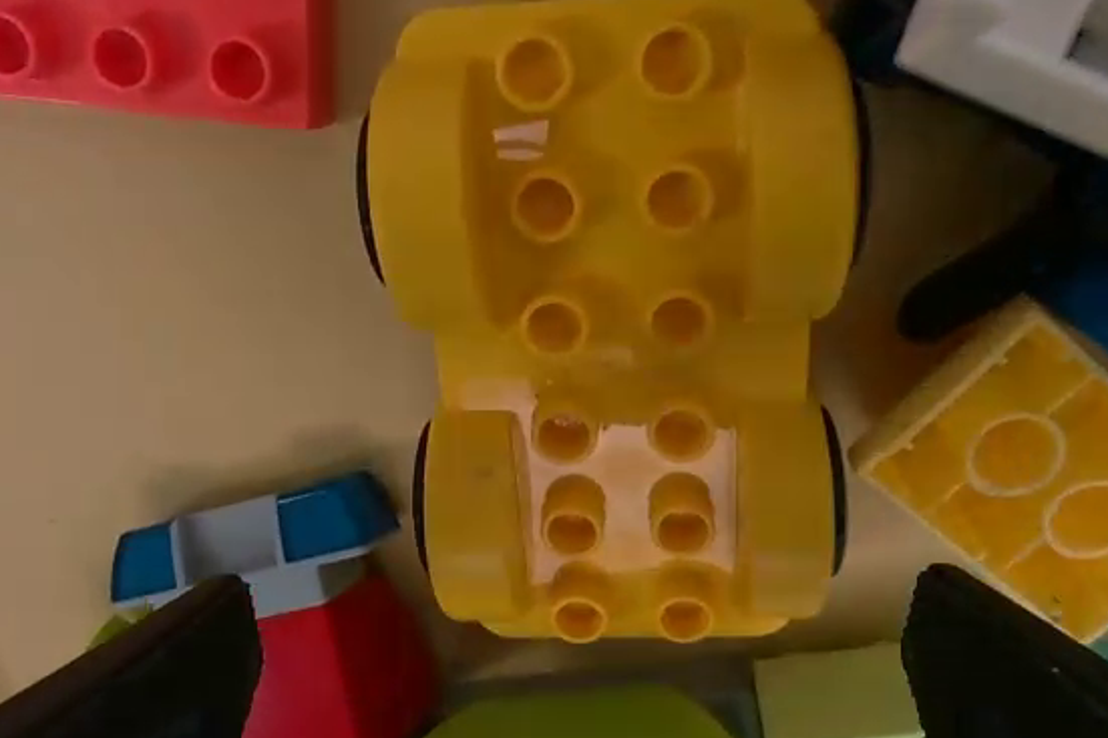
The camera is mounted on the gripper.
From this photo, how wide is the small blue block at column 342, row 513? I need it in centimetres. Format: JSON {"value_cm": 1.2}
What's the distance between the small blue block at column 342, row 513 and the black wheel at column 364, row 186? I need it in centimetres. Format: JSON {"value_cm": 6.0}
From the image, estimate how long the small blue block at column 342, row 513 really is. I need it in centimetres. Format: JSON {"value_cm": 1.9}
